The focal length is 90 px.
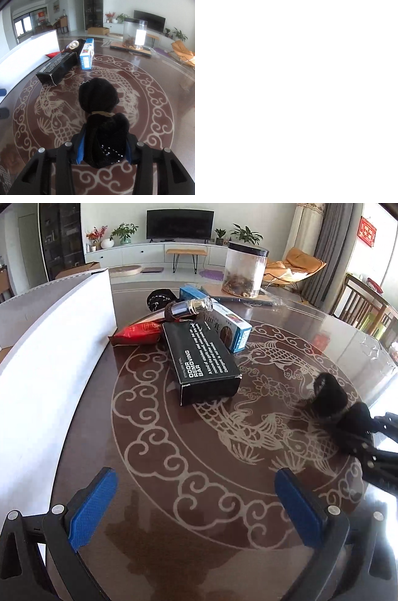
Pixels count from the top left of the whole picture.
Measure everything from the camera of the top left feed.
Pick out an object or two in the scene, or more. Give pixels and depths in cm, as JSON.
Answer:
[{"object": "black velvet pouch", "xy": [100, 108], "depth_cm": 10.9}, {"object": "flat board", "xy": [117, 45], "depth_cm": 30.5}]

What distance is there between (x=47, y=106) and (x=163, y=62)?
37.3cm

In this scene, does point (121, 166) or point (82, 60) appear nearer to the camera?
point (121, 166)

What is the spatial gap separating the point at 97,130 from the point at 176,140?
13.5cm

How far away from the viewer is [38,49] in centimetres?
23.6

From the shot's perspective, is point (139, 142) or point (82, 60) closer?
point (139, 142)

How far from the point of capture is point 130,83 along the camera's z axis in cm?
18.2

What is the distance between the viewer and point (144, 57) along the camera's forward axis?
0.863 ft

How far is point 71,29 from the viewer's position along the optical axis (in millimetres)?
3342

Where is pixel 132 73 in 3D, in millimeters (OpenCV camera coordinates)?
(81, -58, 204)

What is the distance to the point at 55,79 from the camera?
180 millimetres

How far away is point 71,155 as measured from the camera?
0.063 m

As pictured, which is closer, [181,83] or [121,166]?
[121,166]

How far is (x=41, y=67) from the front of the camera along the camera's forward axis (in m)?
0.185

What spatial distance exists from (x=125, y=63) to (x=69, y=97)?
17.2 cm

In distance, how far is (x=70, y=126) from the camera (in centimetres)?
13.0

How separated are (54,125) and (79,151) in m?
0.081

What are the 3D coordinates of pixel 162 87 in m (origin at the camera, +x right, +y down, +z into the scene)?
(0.150, -0.025, 0.173)
